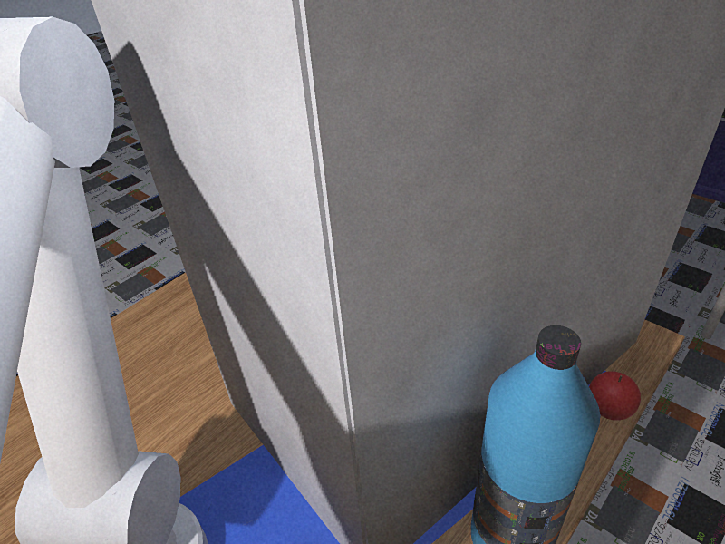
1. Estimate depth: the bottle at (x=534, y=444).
422 mm.
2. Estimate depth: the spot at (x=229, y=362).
639 mm.
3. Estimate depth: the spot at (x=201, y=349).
842 mm.
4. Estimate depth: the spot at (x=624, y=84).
413 mm.
